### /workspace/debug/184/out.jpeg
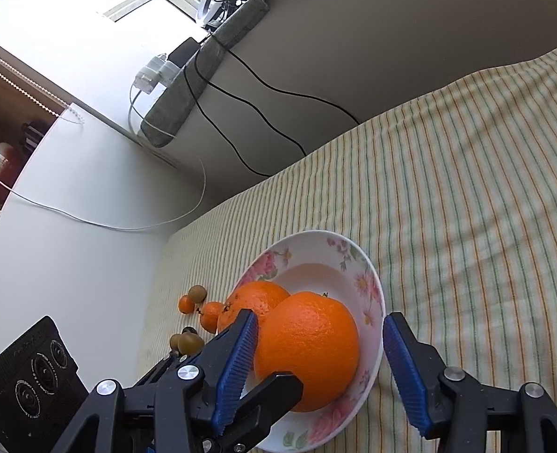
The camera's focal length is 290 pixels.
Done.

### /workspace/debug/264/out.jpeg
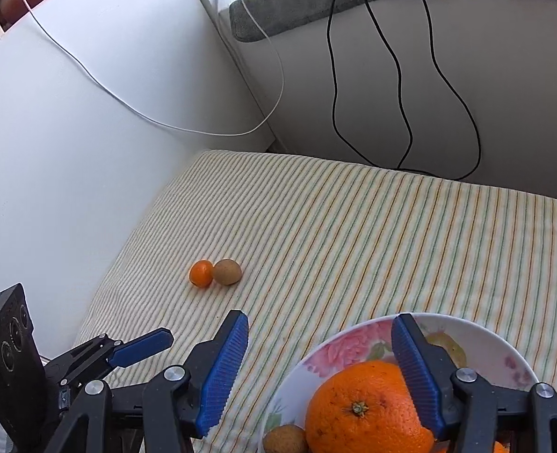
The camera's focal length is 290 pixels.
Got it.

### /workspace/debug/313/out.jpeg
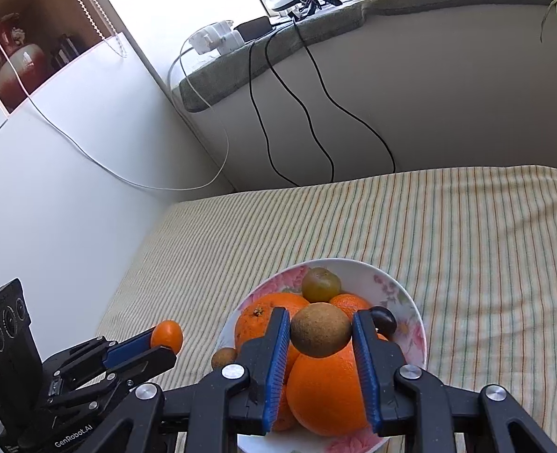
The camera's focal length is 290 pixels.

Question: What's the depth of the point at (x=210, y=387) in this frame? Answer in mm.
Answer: 70 millimeters

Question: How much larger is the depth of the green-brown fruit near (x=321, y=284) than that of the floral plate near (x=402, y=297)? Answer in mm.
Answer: 30 millimeters

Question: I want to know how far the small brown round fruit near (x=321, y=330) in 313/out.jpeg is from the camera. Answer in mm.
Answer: 106 millimeters

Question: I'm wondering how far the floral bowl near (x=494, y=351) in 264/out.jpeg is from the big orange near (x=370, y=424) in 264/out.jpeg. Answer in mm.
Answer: 87 millimeters

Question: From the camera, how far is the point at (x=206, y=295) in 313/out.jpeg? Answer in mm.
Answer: 348 millimeters

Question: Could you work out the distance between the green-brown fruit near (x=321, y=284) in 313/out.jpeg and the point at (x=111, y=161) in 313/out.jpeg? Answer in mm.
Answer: 491 millimeters

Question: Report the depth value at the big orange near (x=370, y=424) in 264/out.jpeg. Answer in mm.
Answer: 104 millimeters

